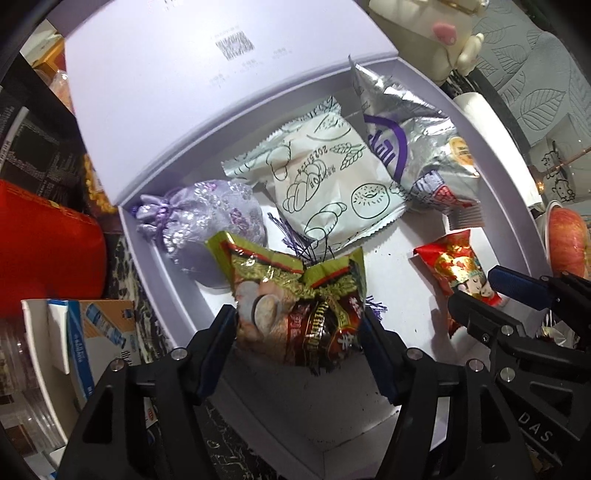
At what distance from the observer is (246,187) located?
12.2 centimetres

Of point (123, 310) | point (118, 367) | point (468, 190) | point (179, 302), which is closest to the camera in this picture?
point (118, 367)

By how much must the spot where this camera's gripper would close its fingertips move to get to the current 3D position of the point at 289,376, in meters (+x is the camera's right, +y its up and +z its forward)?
(-0.003, -0.048, 0.002)

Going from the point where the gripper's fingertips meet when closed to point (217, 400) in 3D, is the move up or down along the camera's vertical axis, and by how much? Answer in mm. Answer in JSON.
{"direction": "down", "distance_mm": 37}

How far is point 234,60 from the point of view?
92mm

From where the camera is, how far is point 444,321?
13.2 cm

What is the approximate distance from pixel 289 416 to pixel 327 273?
0.113m

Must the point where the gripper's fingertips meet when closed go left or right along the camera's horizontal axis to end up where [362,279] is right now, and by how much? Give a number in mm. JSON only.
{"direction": "right", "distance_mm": 28}

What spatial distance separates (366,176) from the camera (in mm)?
116

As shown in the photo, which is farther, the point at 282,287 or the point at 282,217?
the point at 282,217

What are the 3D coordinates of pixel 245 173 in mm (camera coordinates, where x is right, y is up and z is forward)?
(-28, 44, 123)

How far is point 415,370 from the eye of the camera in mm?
62

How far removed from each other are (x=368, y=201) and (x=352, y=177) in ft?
0.052

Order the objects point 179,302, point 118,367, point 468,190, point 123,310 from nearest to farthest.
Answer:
point 118,367
point 468,190
point 179,302
point 123,310

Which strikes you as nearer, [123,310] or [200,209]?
[200,209]

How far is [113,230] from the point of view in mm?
156

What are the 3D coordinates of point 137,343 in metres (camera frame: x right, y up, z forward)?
(-0.129, -0.077, 0.142)

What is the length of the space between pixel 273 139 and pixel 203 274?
0.285 feet

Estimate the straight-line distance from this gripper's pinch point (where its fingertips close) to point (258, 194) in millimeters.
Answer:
77

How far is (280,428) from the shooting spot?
0.110 meters

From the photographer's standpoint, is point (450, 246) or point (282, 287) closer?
point (282, 287)

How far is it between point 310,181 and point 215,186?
2.00 inches

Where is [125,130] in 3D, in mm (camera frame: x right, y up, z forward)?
(-97, 68, 89)

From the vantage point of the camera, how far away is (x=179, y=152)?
10.2 centimetres

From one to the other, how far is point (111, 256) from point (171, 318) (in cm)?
12.2

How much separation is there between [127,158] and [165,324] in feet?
0.302

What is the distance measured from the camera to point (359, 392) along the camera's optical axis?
12.8 centimetres
